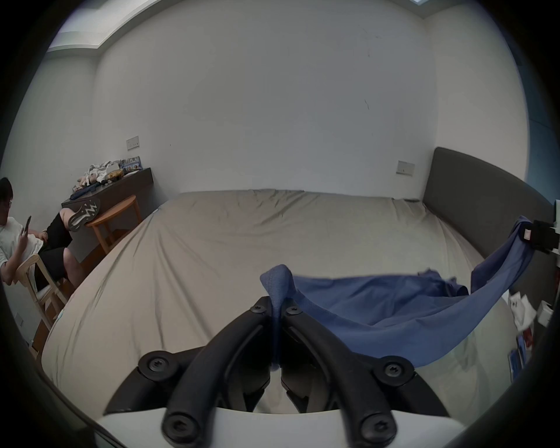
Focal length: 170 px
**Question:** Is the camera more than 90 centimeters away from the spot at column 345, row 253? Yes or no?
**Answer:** no

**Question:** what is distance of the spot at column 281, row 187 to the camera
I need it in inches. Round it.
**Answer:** 44 inches

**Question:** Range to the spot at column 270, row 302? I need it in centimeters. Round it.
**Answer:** 10 centimeters

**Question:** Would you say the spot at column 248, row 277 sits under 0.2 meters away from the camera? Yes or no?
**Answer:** no

